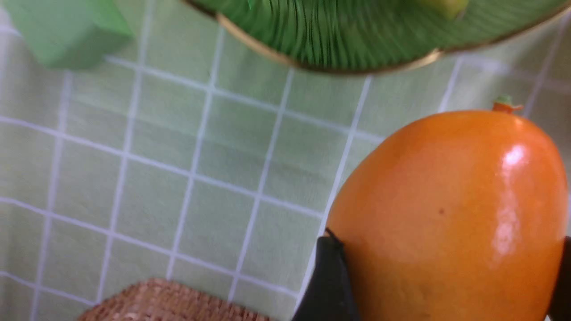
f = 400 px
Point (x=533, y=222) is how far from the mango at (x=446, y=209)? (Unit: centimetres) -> roughly 2.0 centimeters
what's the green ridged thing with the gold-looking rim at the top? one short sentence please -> it looks like a green plate or shallow dish.
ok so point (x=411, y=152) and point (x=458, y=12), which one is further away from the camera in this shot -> point (x=458, y=12)
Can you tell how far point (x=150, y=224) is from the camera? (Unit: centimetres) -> roughly 23.7 centimeters
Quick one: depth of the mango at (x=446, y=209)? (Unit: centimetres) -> roughly 9.6 centimeters
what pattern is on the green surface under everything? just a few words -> pale grid lines
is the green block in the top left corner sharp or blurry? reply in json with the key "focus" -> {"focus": "blurry"}
